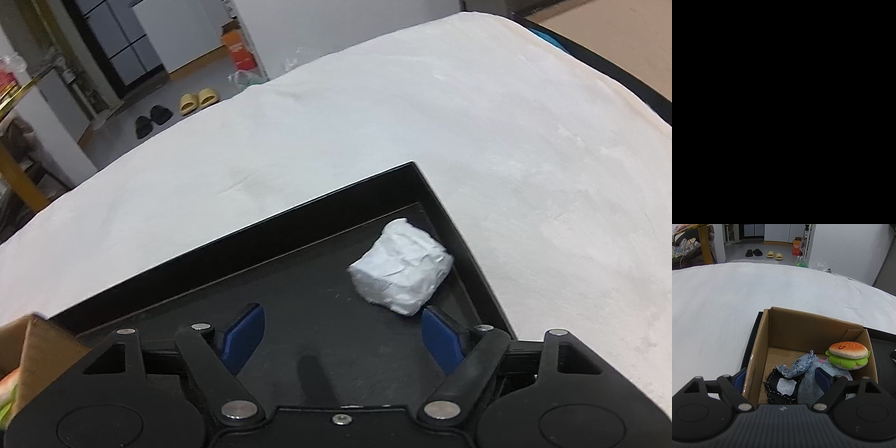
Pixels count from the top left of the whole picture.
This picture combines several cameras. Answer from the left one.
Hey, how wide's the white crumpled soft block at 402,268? Approximately 4.1 cm.
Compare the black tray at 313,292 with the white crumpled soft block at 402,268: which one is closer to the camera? Closer: the white crumpled soft block
